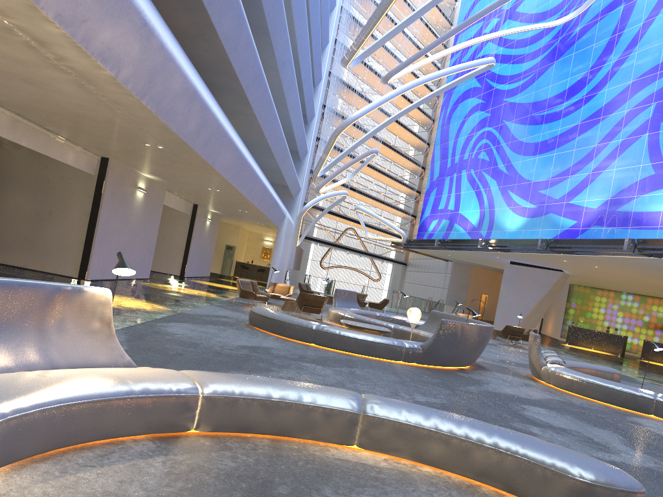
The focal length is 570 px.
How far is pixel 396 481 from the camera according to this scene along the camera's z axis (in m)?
4.29

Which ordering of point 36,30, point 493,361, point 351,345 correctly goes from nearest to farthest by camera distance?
point 36,30
point 351,345
point 493,361

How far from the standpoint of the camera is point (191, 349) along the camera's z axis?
26.8 feet

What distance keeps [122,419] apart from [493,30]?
38304 mm

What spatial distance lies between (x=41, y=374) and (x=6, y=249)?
1398 cm

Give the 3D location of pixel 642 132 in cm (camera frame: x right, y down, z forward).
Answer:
(1268, -554, 2339)

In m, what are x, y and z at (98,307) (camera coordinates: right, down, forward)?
(-1.83, 0.31, 4.51)

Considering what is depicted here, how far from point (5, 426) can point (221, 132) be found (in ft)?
34.5

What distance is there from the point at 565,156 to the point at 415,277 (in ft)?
96.1

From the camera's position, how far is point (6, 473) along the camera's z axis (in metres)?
3.22

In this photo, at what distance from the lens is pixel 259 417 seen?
464cm

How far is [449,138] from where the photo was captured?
130 feet

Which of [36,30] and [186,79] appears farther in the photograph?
[186,79]

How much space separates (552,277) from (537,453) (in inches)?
1175

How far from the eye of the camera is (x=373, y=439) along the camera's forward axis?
15.7ft

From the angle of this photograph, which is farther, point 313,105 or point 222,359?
point 313,105

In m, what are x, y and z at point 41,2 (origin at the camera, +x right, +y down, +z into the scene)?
(-2.82, -2.58, 5.58)

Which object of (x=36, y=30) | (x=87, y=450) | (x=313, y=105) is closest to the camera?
(x=87, y=450)

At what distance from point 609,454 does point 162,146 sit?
1014 cm

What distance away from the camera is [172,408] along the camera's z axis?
4.25 m

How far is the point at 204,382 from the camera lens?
4.56 m

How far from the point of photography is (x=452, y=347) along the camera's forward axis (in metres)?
11.2

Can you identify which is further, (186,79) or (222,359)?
(186,79)
